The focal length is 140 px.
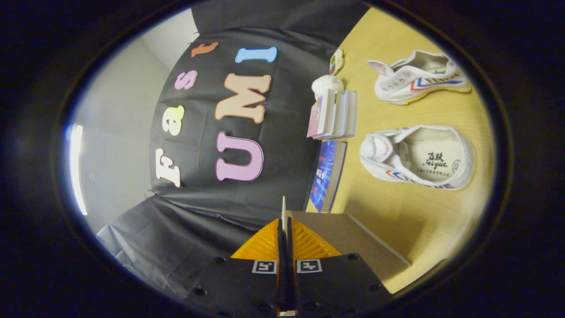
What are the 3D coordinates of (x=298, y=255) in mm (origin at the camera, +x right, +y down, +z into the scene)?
(8, 67, 75)

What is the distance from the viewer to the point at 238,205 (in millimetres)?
904

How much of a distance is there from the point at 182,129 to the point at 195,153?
0.229 metres

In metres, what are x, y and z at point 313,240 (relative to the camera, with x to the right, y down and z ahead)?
(0.022, 0.066, 0.096)

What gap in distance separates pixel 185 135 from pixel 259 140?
53.6 centimetres

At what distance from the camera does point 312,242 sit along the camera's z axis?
92 mm

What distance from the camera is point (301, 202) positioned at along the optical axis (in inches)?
35.56

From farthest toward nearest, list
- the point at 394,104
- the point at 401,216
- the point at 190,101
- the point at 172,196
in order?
1. the point at 172,196
2. the point at 190,101
3. the point at 394,104
4. the point at 401,216

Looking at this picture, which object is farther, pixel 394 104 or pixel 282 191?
pixel 282 191

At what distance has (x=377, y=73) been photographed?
252 mm

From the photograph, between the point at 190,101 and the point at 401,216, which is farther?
the point at 190,101

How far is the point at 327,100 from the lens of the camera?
0.397m

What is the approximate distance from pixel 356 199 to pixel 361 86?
396 mm

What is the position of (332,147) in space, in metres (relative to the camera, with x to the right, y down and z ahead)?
(0.158, -0.065, 0.470)

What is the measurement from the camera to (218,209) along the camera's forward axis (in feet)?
2.966

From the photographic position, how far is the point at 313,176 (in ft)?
2.888

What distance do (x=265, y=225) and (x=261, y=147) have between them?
0.596 m

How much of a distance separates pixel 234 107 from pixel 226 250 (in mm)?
1010

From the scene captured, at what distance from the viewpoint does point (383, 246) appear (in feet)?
0.560

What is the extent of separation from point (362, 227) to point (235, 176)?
0.782 metres

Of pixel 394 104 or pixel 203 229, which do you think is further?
pixel 203 229

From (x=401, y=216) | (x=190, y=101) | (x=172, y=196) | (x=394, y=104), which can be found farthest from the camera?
(x=172, y=196)

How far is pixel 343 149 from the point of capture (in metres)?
0.436
